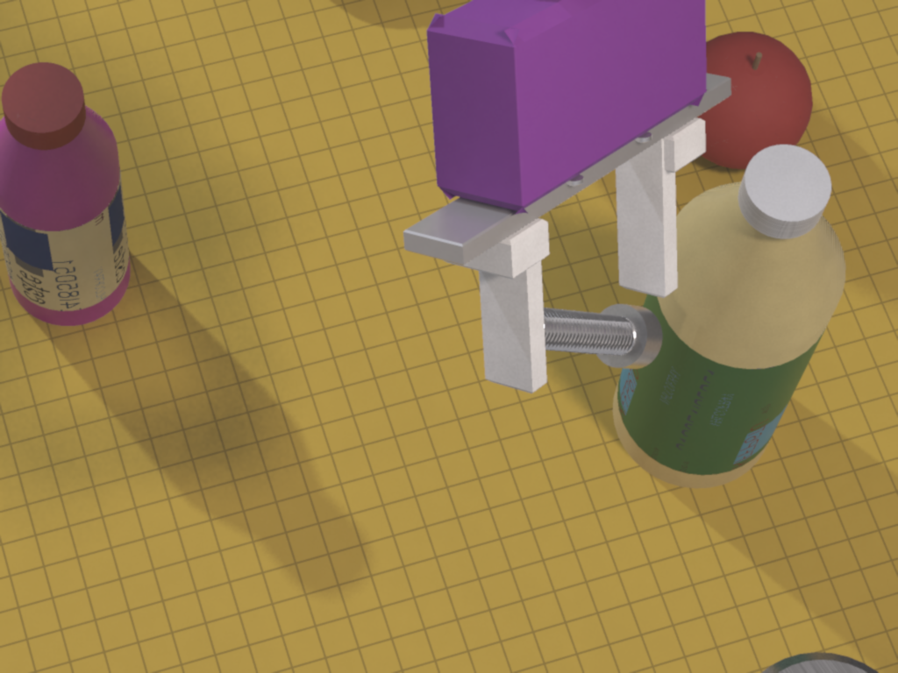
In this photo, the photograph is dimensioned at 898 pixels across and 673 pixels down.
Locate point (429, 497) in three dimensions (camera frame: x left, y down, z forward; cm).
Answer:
(0.8, 6.6, 99.4)

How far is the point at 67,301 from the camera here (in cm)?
99.3

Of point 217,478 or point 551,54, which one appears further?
point 217,478

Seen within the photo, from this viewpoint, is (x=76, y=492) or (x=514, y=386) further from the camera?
(x=76, y=492)

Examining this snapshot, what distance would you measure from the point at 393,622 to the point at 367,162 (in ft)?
0.69

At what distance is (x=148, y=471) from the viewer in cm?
99.0

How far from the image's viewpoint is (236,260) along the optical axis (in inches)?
40.67

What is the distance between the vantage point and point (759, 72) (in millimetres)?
1026

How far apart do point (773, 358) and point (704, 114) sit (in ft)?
0.57

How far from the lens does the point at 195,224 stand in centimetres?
103.9

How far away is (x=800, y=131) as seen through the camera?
40.96 inches

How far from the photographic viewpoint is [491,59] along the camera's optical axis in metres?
0.61

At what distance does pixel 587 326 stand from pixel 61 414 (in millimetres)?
373

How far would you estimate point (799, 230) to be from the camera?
83.7 centimetres

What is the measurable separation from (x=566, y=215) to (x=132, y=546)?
0.777 ft

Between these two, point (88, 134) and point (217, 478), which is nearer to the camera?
point (88, 134)

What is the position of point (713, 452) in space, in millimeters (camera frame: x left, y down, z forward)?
(-105, 46, 968)
